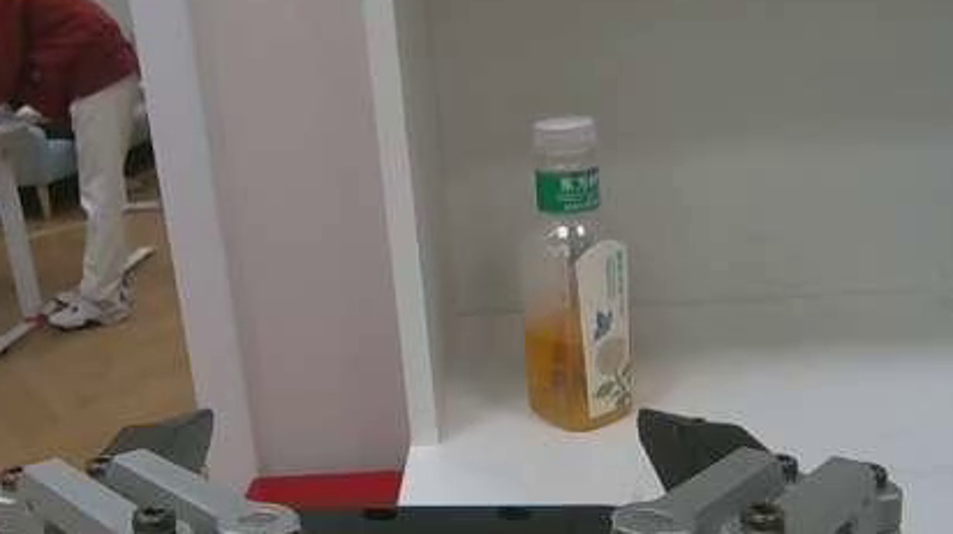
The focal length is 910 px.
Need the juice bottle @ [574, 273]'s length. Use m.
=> Measured end to end, the juice bottle @ [574, 273] is approximately 0.203 meters.
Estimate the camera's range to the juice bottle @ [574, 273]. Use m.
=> The distance from the camera to the juice bottle @ [574, 273] is 0.571 meters.
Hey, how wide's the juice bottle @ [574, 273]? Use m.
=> A grasp on the juice bottle @ [574, 273] requires a jaw opening of about 0.065 meters.
